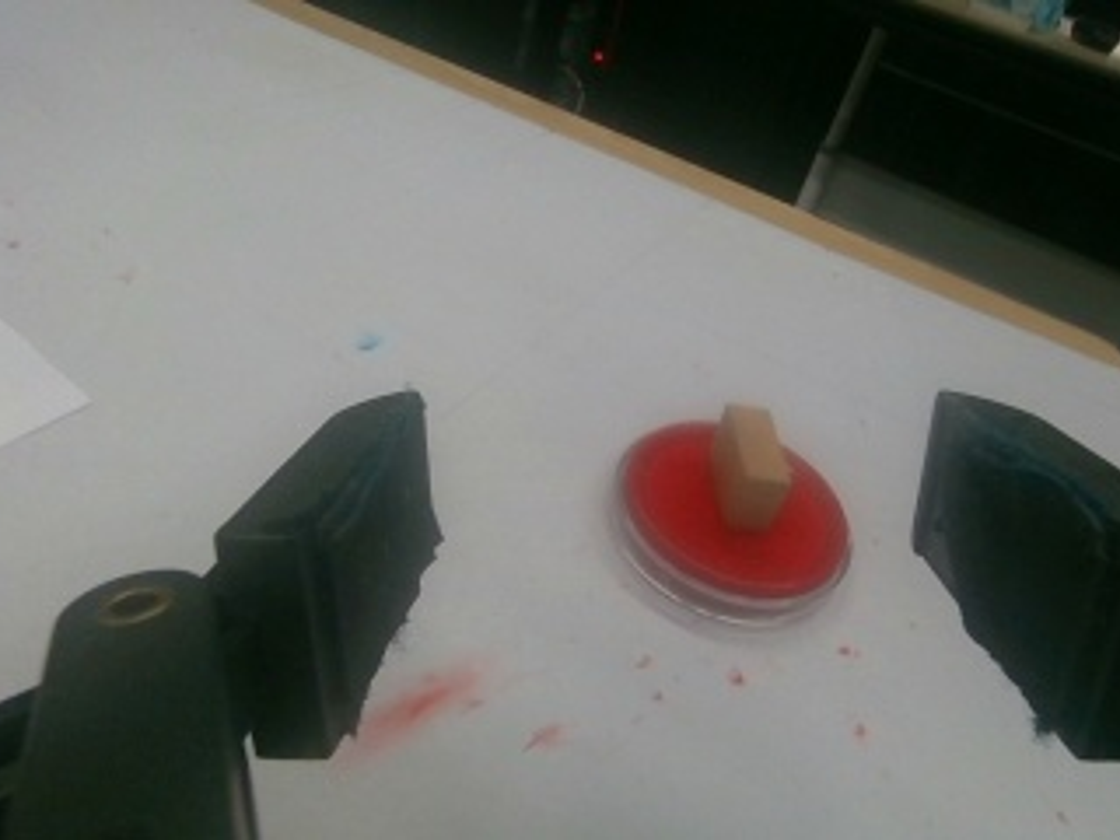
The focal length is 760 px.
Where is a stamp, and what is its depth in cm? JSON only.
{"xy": [747, 467], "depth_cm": 22.7}
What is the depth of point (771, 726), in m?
0.206
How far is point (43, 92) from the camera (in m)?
0.381
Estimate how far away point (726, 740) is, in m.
0.200
